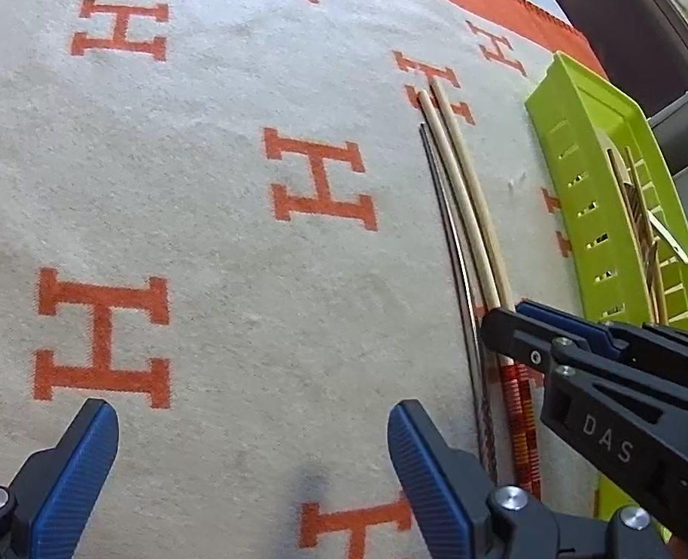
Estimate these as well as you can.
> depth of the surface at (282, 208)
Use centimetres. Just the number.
18.2
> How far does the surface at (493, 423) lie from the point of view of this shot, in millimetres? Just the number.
193
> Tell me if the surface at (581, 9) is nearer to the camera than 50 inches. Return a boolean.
True
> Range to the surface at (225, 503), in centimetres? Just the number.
13.7
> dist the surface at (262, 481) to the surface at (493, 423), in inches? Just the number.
4.2
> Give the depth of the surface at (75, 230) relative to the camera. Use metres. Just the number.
0.143
